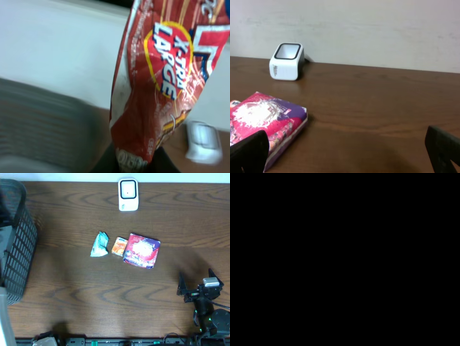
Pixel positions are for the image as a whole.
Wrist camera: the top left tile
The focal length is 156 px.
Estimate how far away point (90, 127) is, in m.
0.562
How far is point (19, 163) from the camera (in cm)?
43.6
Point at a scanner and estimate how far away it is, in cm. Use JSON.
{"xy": [202, 142], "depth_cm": 52.2}
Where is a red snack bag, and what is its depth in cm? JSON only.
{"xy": [153, 82], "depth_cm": 7.0}
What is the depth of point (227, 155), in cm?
59.8
